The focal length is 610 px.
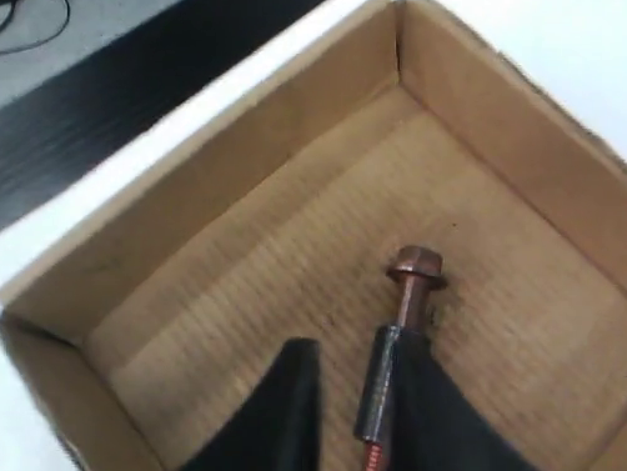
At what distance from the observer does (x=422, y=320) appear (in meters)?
0.197

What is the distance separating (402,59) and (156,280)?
11.6 centimetres

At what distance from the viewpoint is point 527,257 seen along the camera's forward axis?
20.8 centimetres

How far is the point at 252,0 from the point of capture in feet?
0.806

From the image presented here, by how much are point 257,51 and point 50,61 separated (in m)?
1.000

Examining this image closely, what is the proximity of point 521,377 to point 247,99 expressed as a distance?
0.404 feet

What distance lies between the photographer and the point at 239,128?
0.191m

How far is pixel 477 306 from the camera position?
0.671 ft

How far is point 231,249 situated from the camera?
21.6 cm

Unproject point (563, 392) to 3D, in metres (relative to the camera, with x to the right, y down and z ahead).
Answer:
(0.079, 0.050, 0.195)

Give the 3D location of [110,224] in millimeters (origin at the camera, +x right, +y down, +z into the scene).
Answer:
(-59, -3, 182)

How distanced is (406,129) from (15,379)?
156 millimetres

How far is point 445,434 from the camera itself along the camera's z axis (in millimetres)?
83

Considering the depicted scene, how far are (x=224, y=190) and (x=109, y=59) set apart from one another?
0.079m

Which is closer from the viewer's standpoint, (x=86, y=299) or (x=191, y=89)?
(x=86, y=299)

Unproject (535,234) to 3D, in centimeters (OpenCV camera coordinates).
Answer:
(7.6, 0.0, 21.0)

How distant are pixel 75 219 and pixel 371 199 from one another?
10.5cm

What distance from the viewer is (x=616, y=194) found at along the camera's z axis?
0.180m

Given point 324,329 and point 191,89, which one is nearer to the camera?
point 324,329

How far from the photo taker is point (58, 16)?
1.133 metres

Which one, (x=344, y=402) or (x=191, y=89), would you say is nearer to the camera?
(x=344, y=402)
